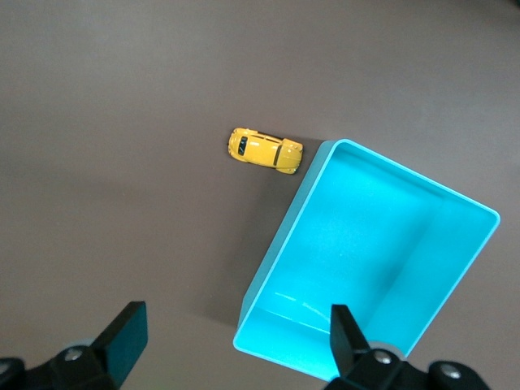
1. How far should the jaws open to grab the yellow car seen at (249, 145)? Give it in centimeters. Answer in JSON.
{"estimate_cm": 4.3}
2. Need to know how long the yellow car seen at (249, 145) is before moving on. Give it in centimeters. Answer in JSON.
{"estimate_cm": 10.4}
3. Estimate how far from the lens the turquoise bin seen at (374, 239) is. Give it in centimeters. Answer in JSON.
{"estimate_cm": 50.7}
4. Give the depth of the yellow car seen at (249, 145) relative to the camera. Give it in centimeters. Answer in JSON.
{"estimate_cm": 43.3}
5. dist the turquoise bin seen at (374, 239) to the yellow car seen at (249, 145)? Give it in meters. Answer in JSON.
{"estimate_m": 0.254}
